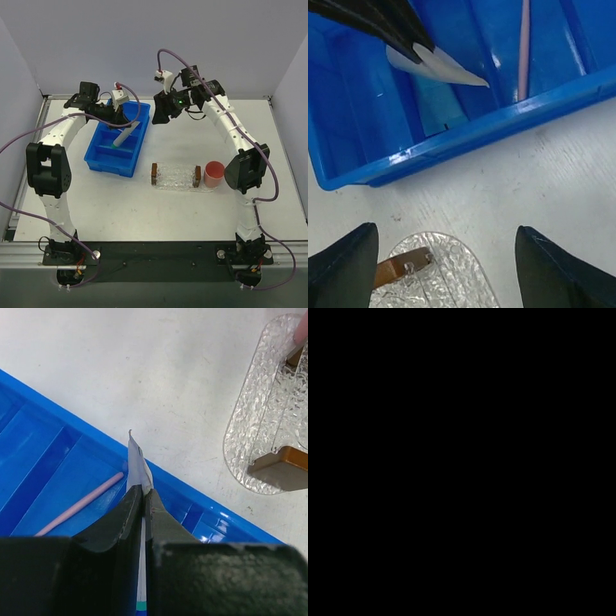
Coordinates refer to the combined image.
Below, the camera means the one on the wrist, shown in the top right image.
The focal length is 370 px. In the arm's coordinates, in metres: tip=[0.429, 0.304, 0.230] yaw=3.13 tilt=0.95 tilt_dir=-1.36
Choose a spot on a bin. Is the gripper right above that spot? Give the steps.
Bin: at (482, 125)
Spot straight below the gripper: (515, 217)
Error right in the picture ≈ -0.014 m
Error up in the picture ≈ 0.073 m
Picture right, in the arm's axes = (cos(yaw), sin(yaw)) = (cos(3.13), sin(3.13)) = (-1.000, 0.012)
Picture up, in the arm's axes = (-sin(yaw), cos(yaw)) = (-0.012, -1.000)
Move = error right · picture right + error up · picture up = -0.014 · (-1.000, 0.012) + 0.073 · (-0.012, -1.000) = (0.013, -0.073) m
Goal = tip + move = (0.429, 0.304) + (0.013, -0.073) = (0.442, 0.231) m
Length of the move = √(0.013² + (-0.073)²) = 0.074 m
Lined up (within 0.02 m)? 0.074 ≥ 0.02, so no
